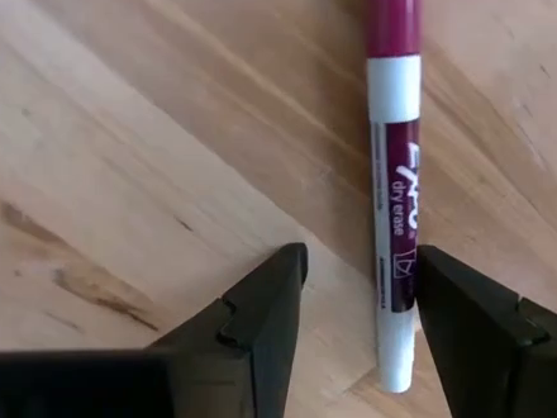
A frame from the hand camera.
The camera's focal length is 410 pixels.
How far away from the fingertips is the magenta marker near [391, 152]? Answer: The gap is 0.037 meters.
